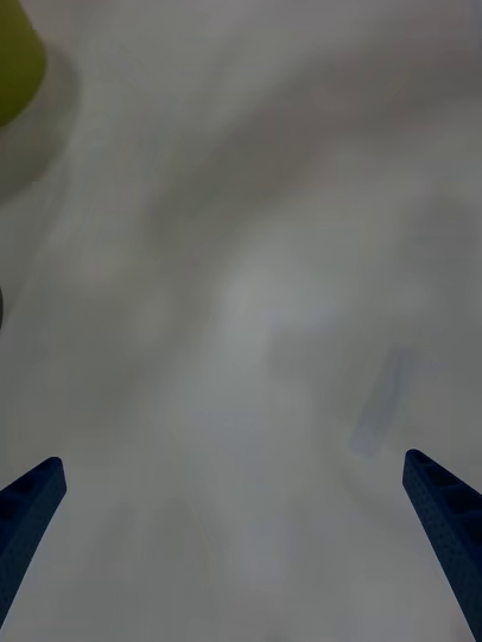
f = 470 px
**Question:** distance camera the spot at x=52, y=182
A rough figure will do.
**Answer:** Depth: 47 cm.

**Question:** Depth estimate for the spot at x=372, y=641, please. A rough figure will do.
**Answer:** Roughly 28 cm from the viewpoint.

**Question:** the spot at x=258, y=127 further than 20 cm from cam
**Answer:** Yes

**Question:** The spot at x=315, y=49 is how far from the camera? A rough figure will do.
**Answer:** The depth is 46 cm.

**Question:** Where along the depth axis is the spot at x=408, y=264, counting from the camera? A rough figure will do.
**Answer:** Estimated at 36 cm.

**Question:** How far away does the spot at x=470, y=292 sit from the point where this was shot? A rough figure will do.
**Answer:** That's 35 cm.

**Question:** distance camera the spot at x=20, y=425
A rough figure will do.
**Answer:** Close to 38 cm.

